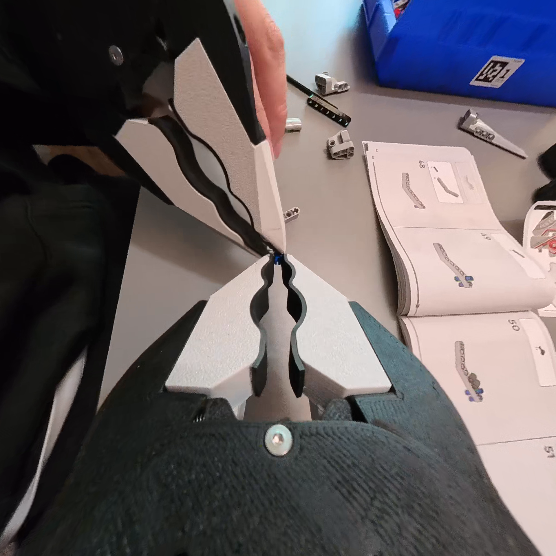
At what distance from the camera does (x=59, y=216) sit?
0.679 feet

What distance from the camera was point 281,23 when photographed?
310mm

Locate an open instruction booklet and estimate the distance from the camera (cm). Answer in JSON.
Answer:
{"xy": [451, 240], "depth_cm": 21.1}

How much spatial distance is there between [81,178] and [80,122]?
0.207 meters

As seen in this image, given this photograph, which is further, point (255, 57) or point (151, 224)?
point (151, 224)

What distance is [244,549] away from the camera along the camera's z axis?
0.121 ft

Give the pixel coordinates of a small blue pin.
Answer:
[278, 259]

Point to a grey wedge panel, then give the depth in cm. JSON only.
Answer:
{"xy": [490, 135], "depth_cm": 27.5}

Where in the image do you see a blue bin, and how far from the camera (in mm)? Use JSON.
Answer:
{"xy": [466, 45], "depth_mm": 246}

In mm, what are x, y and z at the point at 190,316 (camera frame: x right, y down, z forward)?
(-32, 14, 87)

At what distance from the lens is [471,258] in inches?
7.82

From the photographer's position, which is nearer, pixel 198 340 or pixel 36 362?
pixel 198 340

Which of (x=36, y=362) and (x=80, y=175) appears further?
(x=80, y=175)

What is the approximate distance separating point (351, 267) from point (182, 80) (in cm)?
16.9

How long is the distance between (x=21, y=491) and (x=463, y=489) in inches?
11.38

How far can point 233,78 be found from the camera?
0.092 metres

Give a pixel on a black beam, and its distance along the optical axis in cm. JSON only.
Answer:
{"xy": [329, 108], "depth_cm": 25.8}

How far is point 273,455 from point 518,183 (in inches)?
14.71

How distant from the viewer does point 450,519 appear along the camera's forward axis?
4.0 centimetres

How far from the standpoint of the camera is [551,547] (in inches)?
6.12

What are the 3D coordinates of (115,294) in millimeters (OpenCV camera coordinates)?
(-154, 16, 222)

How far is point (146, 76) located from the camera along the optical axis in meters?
0.107
